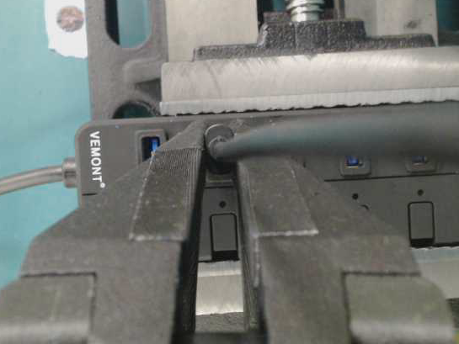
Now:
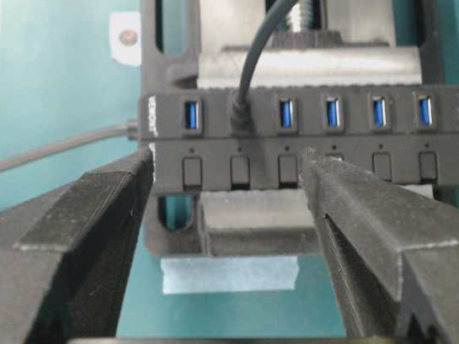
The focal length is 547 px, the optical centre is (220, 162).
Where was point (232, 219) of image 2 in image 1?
[213, 300]
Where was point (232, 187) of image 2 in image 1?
[213, 258]
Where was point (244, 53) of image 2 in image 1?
[226, 60]
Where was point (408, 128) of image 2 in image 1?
[458, 165]
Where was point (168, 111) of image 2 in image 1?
[119, 151]
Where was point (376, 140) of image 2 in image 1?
[415, 184]
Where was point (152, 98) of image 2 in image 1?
[95, 134]
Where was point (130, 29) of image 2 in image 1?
[73, 7]
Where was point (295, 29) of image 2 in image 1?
[298, 16]
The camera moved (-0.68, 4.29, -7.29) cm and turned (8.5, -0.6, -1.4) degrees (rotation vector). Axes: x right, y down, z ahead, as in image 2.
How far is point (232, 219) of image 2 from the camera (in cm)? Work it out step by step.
In image 1: (213, 300)
Lens distortion: small
With the camera's turn undone = (213, 300) rotated by (-8.5, 0.6, 1.4) degrees = (214, 390)
Parallax in y = 390 - 219 = 171 px
Pixels from centre = 390 - 162 = 228 px
Depth = (focal length * move down - pixels from centre * move ahead) / parallax = (547 * 4.29 - 228 * (-7.29)) / 171 = (2346.63 - (-1662.12)) / 171 = 4008.75 / 171 = 23.4 cm
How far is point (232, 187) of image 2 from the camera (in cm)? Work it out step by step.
In image 1: (213, 258)
Lens distortion: small
With the camera's turn undone = (213, 258) rotated by (-8.5, 0.6, 1.4) degrees = (215, 344)
Parallax in y = 344 - 187 = 157 px
Pixels from centre = 344 - 162 = 182 px
Depth = (focal length * move down - pixels from centre * move ahead) / parallax = (547 * 4.29 - 182 * (-7.29)) / 157 = (2346.63 - (-1326.78)) / 157 = 3673.41 / 157 = 23.4 cm
